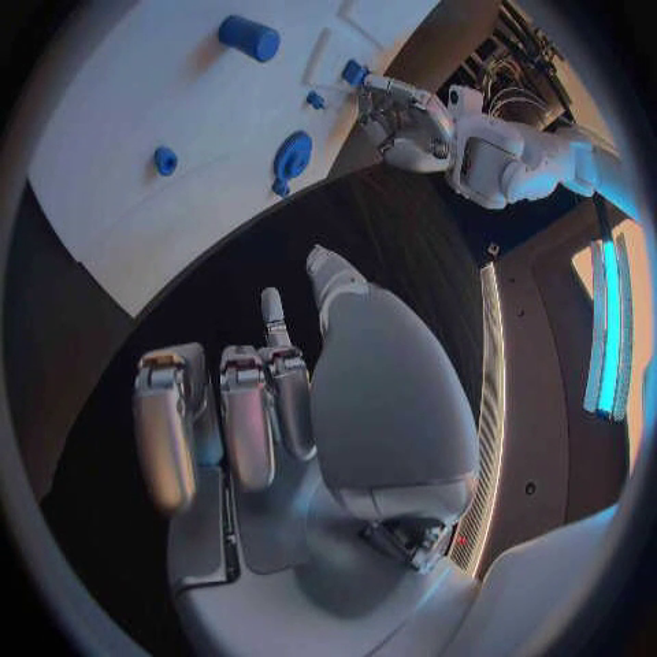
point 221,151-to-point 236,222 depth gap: 10.4 cm.
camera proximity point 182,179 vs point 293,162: Point 182,179.
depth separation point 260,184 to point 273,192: 3.7 cm.
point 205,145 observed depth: 10.2 cm.
